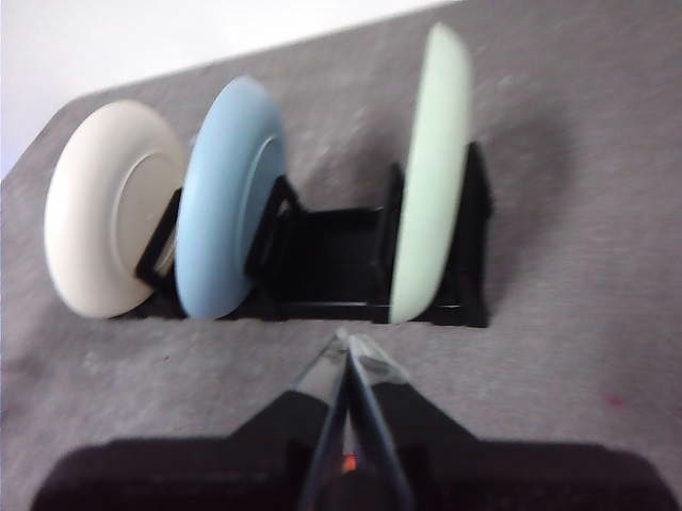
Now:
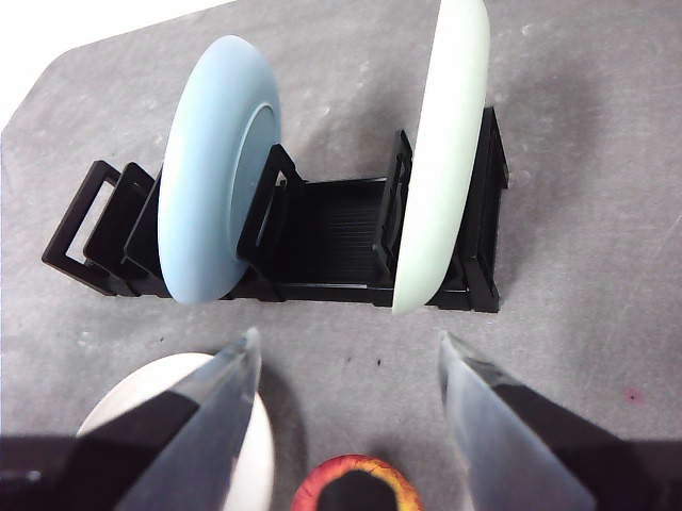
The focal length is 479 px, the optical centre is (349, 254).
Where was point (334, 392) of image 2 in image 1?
hidden
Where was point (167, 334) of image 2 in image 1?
[172, 353]
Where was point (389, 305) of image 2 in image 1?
[386, 320]
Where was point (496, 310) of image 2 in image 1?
[485, 325]
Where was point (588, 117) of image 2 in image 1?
[564, 155]
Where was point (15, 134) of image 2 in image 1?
[23, 172]
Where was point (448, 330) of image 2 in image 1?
[441, 344]
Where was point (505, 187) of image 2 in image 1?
[491, 215]
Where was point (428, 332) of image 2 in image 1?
[423, 347]
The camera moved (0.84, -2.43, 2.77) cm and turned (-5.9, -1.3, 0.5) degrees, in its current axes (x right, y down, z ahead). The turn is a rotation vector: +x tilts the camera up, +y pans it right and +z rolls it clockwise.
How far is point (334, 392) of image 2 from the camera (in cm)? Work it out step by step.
In image 1: hidden, so can't triangulate
Depth ≈ 35.2 cm
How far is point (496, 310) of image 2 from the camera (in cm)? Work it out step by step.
In image 1: (485, 325)
Lens distortion: small
Corrected for the turn = (485, 325) rotated by (5.9, 1.3, -0.5) degrees = (496, 274)
Parallax in y = 274 - 310 = -36 px
Pixels from centre = 274 - 254 = 20 px
Depth = (focal length × move down - pixels from centre × move ahead) / parallax = (479 × (-2.43) - 20 × 2.77) / (-36) = (-1163.97 - 55.4) / (-36) = -1219.37 / (-36) = 33.9 cm
